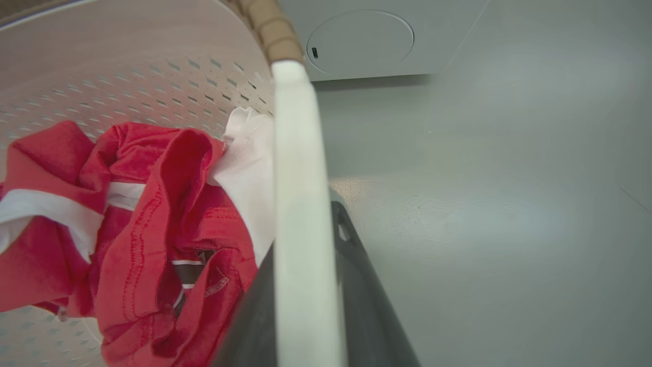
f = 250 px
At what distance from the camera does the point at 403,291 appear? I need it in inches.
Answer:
9.3 in
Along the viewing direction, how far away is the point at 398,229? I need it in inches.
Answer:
9.7 in
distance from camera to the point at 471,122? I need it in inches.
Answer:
9.7 in
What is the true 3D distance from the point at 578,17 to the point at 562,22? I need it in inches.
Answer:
0.7 in
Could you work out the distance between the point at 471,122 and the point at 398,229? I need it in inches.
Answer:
5.0 in
